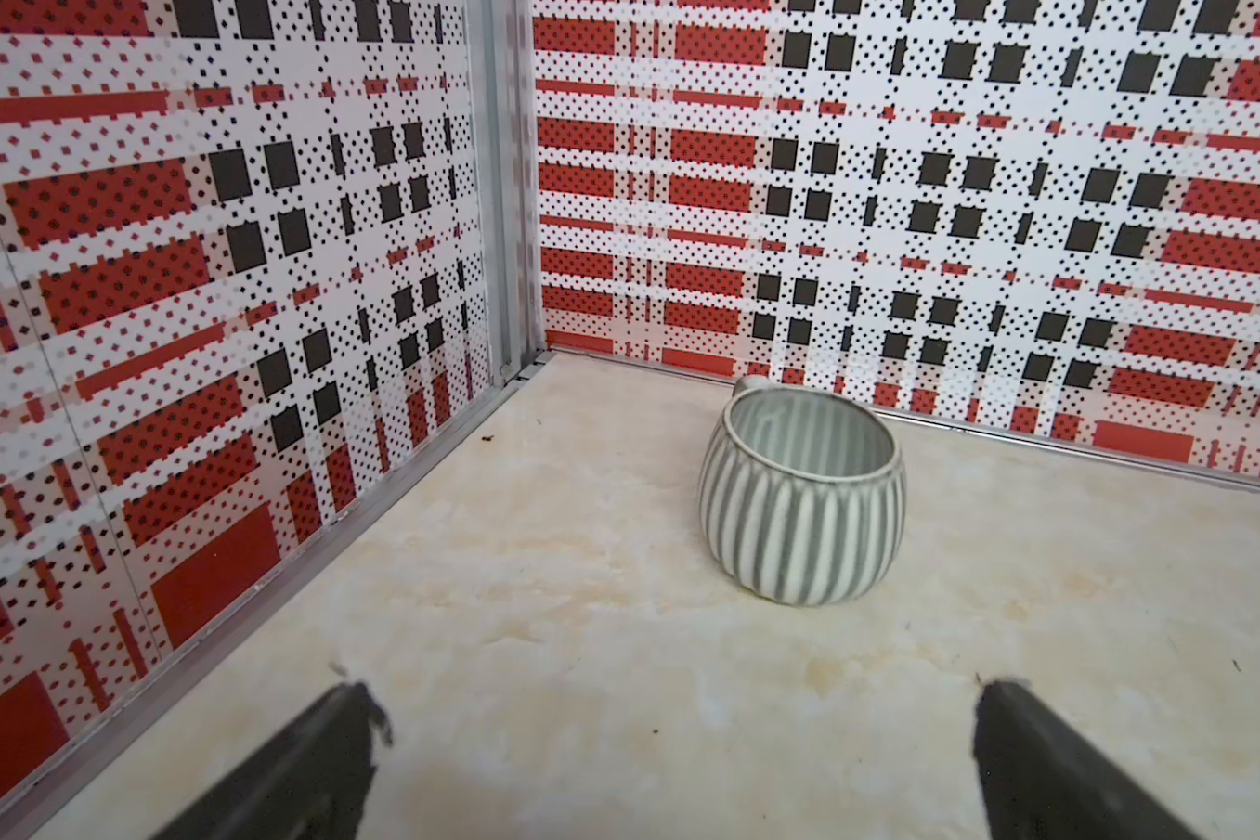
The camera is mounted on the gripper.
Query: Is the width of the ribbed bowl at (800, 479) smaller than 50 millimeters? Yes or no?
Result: no
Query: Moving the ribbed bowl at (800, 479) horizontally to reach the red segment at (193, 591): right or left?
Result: left
